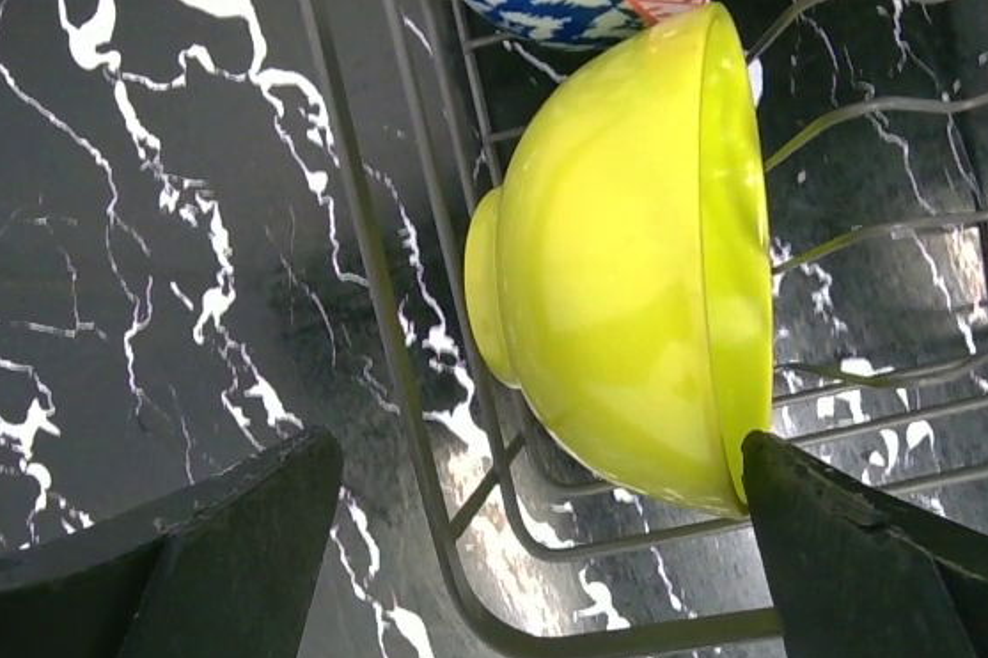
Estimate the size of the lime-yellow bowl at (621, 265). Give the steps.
Real size ≈ 8.9 cm
Edge pixels: (619, 45), (619, 485)
Apparent size = 485 - 45 = 440 px
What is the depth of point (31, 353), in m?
0.247
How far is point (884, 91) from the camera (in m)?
0.232
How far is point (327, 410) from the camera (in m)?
0.247
